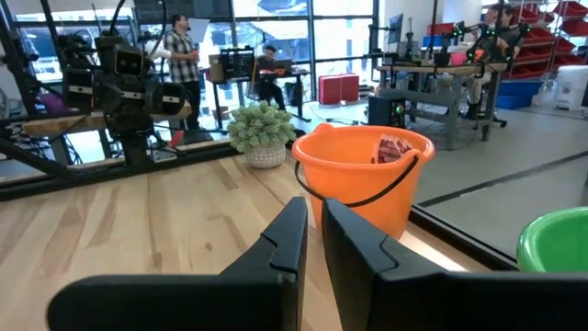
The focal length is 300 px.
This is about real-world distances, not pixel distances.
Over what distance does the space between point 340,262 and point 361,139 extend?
1.223ft

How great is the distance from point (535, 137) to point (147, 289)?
440.3 centimetres

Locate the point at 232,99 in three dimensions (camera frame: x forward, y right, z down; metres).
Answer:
(4.772, -0.951, -1.032)

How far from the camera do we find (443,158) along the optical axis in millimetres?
3005

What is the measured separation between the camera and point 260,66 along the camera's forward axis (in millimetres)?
4678

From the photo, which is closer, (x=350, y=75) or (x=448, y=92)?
(x=448, y=92)

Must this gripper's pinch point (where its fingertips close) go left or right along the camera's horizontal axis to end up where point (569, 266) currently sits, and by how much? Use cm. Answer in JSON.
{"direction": "right", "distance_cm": 16.7}

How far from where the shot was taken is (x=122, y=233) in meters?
0.46

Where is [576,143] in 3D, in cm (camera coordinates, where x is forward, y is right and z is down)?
(313.0, 300.6, -21.8)

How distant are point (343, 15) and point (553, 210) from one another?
4342 millimetres

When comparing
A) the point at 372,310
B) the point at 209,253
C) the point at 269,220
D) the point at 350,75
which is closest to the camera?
the point at 372,310

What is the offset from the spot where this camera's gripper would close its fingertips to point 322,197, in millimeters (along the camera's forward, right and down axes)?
(229, 24, 18)

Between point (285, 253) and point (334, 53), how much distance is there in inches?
221.11

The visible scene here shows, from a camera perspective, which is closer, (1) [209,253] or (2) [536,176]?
(1) [209,253]

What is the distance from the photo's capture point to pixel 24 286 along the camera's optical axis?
35.7 cm

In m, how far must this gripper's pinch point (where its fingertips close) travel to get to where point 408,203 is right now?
0.27

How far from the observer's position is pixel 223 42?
484.0cm

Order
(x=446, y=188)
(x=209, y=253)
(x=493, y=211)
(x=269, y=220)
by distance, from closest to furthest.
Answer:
1. (x=209, y=253)
2. (x=269, y=220)
3. (x=493, y=211)
4. (x=446, y=188)

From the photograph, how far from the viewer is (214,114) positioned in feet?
15.30

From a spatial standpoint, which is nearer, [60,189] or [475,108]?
[60,189]

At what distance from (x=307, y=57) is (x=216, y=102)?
180.3 centimetres

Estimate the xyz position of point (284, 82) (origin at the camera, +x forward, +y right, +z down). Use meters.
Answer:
(5.081, -0.140, -1.395)

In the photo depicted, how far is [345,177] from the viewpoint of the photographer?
306mm

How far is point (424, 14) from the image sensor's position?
14.408ft

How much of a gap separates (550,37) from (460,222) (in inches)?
163.86

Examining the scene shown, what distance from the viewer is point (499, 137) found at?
348.5cm

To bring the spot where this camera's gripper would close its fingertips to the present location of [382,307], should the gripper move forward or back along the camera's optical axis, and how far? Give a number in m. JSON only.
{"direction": "back", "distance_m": 0.050}
